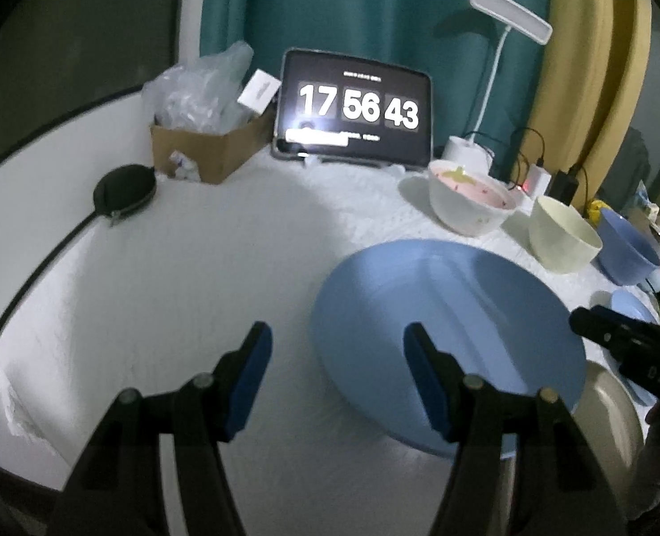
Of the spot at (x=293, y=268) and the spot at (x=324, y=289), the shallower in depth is the spot at (x=324, y=289).
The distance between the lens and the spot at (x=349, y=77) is 340 millimeters.
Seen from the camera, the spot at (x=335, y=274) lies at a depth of 192 millimeters.
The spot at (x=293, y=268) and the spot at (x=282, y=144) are 221 millimeters apart.
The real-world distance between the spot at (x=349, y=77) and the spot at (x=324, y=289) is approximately 344 millimeters.
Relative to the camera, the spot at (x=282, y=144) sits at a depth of 352 millimeters.
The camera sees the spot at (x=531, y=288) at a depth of 187 millimeters.
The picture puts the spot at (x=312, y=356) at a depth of 165 millimeters.
